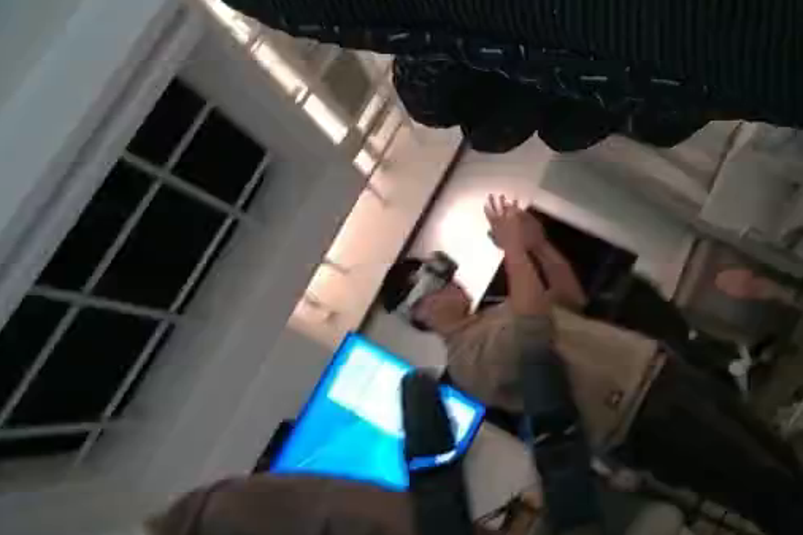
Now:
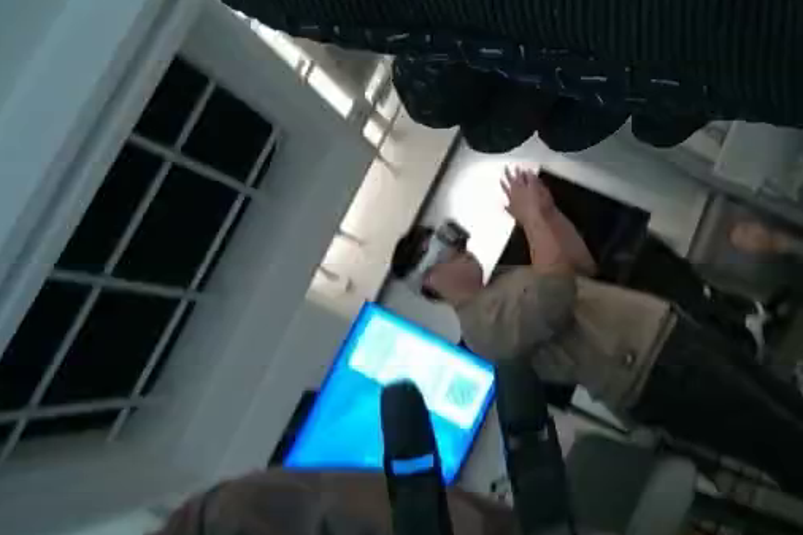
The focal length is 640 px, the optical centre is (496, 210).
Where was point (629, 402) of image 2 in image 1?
[614, 442]
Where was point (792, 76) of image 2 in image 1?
on the gripper
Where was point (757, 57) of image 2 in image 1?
on the gripper
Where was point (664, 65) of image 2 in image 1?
on the gripper
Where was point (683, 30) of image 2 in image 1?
on the gripper
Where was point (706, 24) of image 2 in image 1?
on the gripper
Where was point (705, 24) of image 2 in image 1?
on the gripper
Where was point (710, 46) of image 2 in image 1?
on the gripper
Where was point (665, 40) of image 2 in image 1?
on the gripper
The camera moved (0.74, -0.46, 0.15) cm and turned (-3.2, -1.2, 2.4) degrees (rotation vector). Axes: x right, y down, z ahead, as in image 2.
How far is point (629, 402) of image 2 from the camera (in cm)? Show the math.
Match in image 1: (614, 442)
Lens distortion: small
With the camera's turn undone = (614, 442) rotated by (3.2, 1.2, -2.4) degrees = (634, 398)
Shift in x = 634 - 629 = 5 px, too small to triangulate
Estimated depth ≈ 121.3 cm
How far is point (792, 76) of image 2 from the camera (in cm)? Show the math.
Match in image 1: it moves with the camera, so can't triangulate
Estimated depth ≈ 6.4 cm
